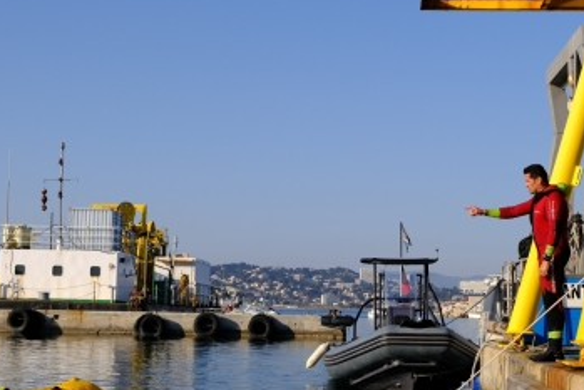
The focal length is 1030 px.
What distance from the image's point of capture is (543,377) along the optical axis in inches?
440

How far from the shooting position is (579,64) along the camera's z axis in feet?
60.5

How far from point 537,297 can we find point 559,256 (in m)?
3.10

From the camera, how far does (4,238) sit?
52546 mm

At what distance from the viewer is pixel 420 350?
16883mm

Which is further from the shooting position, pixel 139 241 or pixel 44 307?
pixel 139 241

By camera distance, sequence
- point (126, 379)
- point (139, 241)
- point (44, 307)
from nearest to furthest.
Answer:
point (126, 379) < point (44, 307) < point (139, 241)

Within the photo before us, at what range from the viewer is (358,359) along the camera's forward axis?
17711mm

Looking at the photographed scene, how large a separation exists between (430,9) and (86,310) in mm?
36747

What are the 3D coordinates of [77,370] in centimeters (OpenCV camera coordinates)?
(-518, 426, 2502)

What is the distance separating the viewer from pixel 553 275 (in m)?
11.3

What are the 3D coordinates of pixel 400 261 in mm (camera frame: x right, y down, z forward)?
(2126, 1308, 20008)

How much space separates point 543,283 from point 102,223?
144ft

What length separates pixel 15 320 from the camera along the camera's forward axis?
138 ft

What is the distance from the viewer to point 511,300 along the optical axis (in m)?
17.4

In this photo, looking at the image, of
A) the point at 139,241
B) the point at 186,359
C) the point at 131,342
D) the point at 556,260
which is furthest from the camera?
the point at 139,241

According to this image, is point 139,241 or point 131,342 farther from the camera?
point 139,241

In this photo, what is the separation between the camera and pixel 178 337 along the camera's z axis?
42298mm

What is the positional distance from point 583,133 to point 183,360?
17.6m

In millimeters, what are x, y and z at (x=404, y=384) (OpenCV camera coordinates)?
(1927, 3252, 17541)

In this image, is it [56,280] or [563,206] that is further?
[56,280]

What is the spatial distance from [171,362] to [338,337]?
15668 mm

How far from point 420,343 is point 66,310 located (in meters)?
29.5
